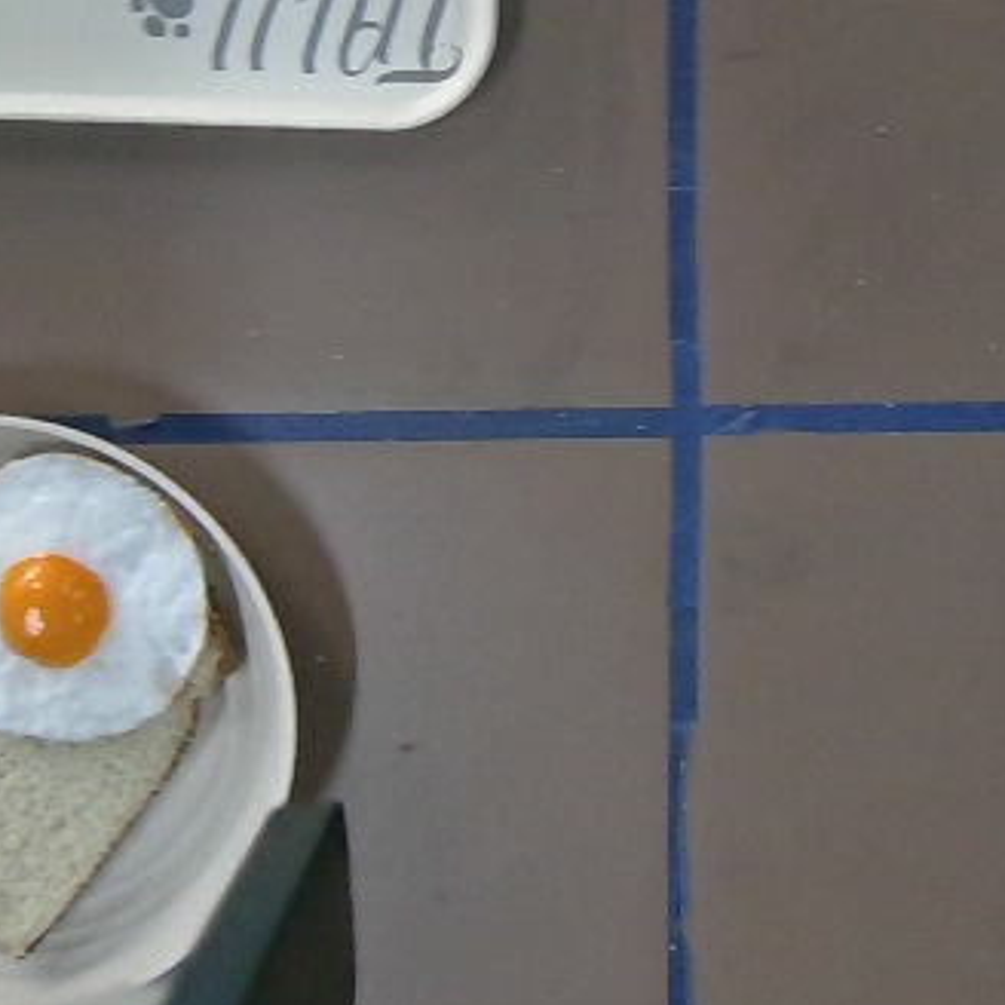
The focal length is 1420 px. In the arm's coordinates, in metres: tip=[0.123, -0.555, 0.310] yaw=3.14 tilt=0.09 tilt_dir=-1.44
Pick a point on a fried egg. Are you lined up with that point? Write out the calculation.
Fried egg: at (59, 580)
Where the gripper would land: (720, 480)
Error right in the picture ≈ -0.207 m
Error up in the picture ≈ -0.023 m
Picture right, in the arm's axes = (cos(yaw), sin(yaw)) = (cos(3.14), sin(3.14)) = (-1.000, 0.002)
Picture up, in the arm's axes = (-sin(yaw), cos(yaw)) = (-0.002, -1.000)
Move = error right * picture right + error up * picture up = -0.207 * (-1.000, 0.002) + (-0.023) * (-0.002, -1.000) = (0.207, 0.023) m
New position = tip + move = (0.123, -0.555) + (0.207, 0.023) = (0.330, -0.532) m
Length of the move = sqrt(0.207^2 + 0.023^2) = 0.208 m
Lined up (within 0.02 m)? 0.208 >= 0.02, so no
